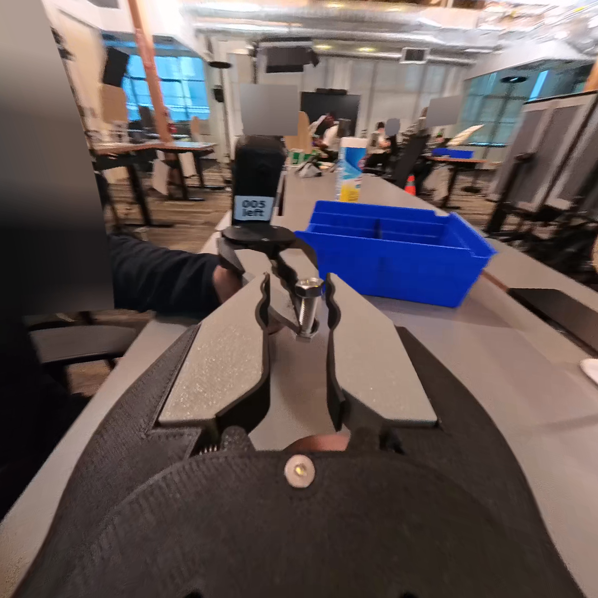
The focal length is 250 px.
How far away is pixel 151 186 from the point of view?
4.354 metres

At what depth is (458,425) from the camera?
0.062 metres

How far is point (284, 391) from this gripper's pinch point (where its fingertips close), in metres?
0.158

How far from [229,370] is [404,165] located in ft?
8.337

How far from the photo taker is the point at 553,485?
0.199m

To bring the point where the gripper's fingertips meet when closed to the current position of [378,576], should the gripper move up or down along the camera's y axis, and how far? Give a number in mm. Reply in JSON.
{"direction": "down", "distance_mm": 56}

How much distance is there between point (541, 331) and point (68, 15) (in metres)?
6.248

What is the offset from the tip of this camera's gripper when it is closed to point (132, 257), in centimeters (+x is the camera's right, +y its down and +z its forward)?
(-23.6, -4.5, 20.4)

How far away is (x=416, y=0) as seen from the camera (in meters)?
4.235

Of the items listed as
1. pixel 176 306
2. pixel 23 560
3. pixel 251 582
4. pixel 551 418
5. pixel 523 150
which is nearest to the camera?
pixel 251 582

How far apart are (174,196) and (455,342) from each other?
15.310ft

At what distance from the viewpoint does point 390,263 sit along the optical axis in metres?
0.375

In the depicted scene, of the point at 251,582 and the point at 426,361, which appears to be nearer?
the point at 251,582

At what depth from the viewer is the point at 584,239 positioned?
6.793ft

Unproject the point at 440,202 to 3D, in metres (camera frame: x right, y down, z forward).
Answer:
(2.467, -1.682, 4.363)

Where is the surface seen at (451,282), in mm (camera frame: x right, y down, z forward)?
(226, -25, 372)

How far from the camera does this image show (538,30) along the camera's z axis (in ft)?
14.076

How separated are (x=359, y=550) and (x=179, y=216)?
12.301ft

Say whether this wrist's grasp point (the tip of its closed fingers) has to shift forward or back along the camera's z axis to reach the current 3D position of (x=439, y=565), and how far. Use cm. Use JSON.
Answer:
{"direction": "back", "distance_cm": 11.4}

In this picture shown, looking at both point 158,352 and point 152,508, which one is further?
point 158,352

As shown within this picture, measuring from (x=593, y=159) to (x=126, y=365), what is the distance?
1075 millimetres

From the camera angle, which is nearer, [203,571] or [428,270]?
[203,571]

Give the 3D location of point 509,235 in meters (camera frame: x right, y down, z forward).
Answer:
(2.387, -0.720, 2.851)

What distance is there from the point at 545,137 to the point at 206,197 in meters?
4.248

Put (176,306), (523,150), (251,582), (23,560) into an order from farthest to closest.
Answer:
(523,150), (176,306), (23,560), (251,582)

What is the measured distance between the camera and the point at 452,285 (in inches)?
14.76

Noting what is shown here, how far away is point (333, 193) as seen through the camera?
113.4 cm
